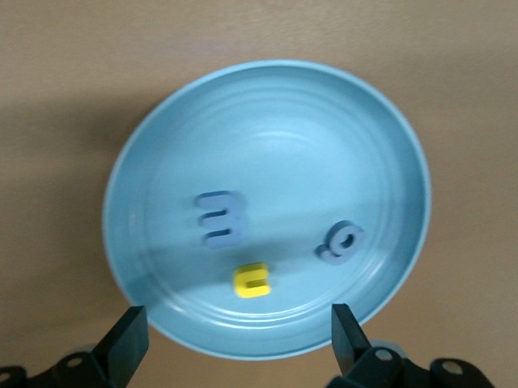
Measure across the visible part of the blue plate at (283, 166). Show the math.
Real size: about 19.4 cm
Edge pixels: (123, 291), (410, 126)
Size in the image = sqrt((410 - 123)^2 + (291 - 126)^2) = 331 px
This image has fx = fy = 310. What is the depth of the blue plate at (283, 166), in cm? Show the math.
Depth = focal length * real size / size in the image = 310 * 19.4 / 331 = 18.2 cm
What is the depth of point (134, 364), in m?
0.133
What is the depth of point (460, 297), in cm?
25.9
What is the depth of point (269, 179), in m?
0.197
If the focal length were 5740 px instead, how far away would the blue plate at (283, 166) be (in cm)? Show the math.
Depth = focal length * real size / size in the image = 5740 * 19.4 / 331 = 336.4 cm
